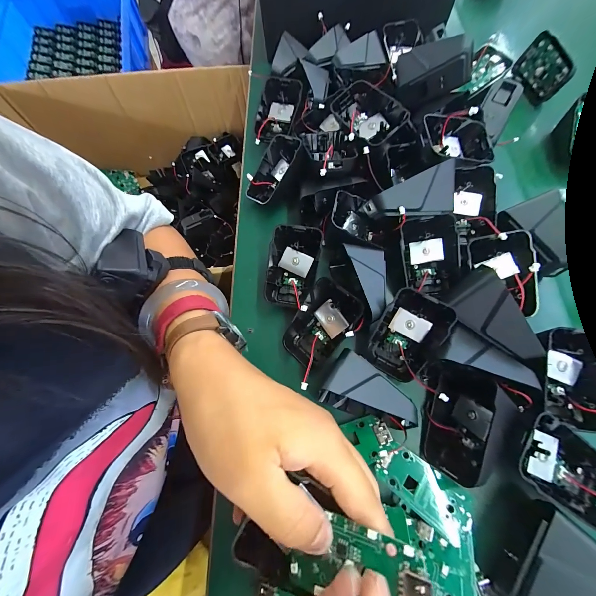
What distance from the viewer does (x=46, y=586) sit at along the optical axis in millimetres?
144

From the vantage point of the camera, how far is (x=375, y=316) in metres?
0.202

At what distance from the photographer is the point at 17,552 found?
0.129 metres

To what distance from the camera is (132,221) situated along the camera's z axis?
218mm

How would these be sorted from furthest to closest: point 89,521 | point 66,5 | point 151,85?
point 66,5, point 151,85, point 89,521

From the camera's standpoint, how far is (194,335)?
15.8cm

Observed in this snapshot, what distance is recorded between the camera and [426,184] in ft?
0.653

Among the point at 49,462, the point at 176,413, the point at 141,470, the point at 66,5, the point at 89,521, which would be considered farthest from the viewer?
the point at 66,5

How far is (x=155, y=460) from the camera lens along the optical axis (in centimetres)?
20.1

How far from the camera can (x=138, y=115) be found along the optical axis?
59.2 cm

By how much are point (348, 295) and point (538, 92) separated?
1.229ft

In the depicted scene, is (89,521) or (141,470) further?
(141,470)

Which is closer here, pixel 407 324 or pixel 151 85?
pixel 407 324

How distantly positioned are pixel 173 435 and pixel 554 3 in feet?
4.032

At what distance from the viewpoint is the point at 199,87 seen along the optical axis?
0.520 meters

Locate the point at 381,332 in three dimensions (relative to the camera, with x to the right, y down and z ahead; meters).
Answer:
(0.070, 0.028, 0.219)

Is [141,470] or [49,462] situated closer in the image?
[49,462]

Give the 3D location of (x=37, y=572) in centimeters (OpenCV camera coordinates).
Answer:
(-13.6, 14.4, 13.7)

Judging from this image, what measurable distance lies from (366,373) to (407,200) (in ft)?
0.443

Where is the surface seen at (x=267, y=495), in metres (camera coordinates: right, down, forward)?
(-0.013, 0.084, 0.111)

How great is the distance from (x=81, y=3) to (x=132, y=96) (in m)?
0.757

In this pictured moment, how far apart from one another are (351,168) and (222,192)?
38.7 centimetres

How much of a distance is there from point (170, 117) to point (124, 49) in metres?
0.586
